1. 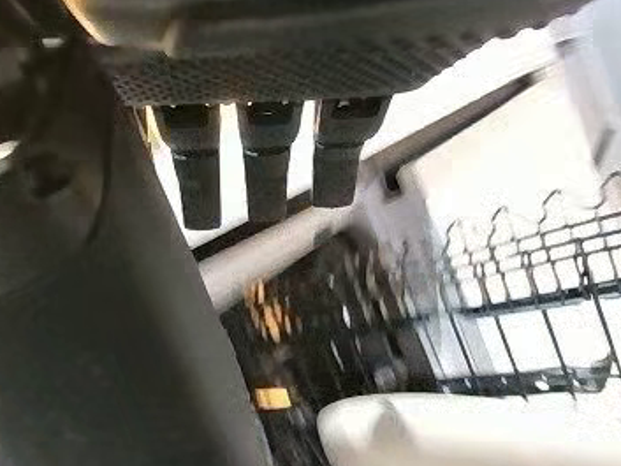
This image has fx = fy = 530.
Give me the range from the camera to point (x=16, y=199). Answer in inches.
I'd say 1.9 inches.
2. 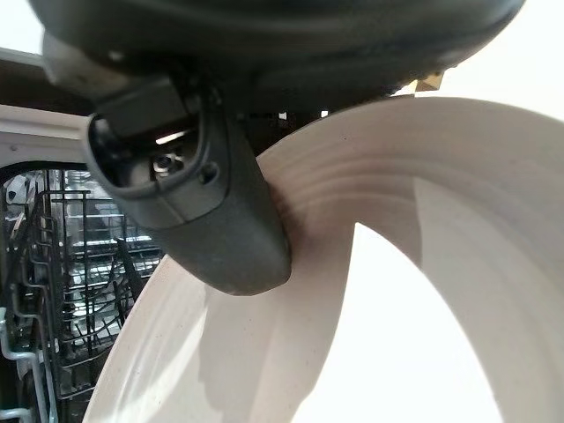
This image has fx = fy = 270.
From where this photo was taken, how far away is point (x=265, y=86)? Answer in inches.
Roughly 3.4 inches.
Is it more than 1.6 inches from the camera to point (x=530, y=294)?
Yep
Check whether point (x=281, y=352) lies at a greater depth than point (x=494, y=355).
Yep
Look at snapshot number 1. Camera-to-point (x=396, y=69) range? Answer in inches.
It's roughly 3.2 inches from the lens.
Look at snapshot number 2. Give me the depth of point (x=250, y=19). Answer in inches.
The depth is 2.4 inches.
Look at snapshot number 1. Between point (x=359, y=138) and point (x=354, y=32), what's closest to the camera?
Point (x=354, y=32) is nearer the lens.
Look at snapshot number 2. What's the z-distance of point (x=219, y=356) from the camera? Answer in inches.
It's about 4.5 inches away.
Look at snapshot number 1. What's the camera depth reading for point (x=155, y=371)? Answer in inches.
Maybe 2.5 inches.
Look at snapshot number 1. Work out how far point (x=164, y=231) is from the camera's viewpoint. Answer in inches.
2.6 inches, roughly.
